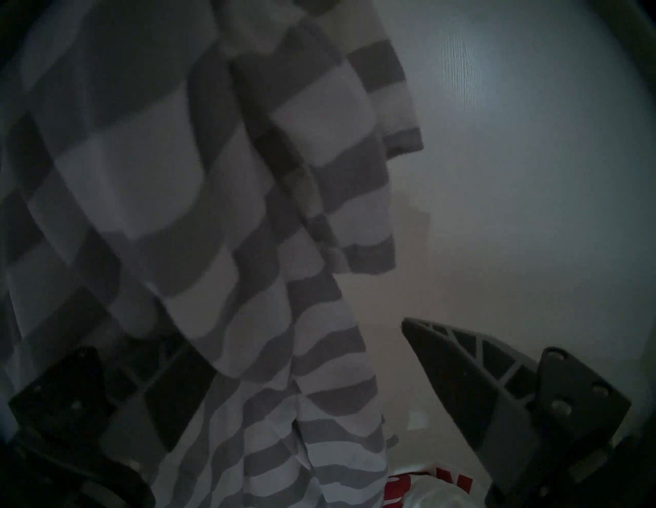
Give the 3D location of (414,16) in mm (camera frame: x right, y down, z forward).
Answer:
(138, -359, 315)

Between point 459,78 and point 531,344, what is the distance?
1.434 feet

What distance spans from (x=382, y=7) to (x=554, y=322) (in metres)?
0.578

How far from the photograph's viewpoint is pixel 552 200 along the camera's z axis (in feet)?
1.004

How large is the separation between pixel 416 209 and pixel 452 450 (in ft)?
1.100

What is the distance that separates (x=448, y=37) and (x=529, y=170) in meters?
0.228

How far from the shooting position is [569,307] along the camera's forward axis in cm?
32.4

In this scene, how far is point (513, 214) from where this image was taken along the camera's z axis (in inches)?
13.24

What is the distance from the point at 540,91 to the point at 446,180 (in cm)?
18.7

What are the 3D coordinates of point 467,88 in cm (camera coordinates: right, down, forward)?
(20.7, -23.3, 31.8)

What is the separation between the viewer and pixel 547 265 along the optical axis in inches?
12.95

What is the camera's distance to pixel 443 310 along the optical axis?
424 mm

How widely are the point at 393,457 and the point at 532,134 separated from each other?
44.8 centimetres

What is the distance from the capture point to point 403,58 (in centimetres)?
34.4

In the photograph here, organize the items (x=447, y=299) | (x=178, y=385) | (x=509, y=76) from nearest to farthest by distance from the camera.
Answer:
(x=178, y=385) < (x=509, y=76) < (x=447, y=299)

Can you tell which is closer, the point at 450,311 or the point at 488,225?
the point at 488,225

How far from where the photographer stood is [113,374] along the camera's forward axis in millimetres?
55

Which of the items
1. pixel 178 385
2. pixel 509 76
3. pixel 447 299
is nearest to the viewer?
pixel 178 385

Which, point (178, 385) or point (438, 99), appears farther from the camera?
point (438, 99)

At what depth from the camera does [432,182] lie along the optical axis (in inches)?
14.86

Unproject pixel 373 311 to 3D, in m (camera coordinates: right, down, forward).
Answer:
(0.097, 0.121, 0.487)

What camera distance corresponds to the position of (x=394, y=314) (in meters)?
0.469

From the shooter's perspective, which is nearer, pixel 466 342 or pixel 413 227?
pixel 466 342
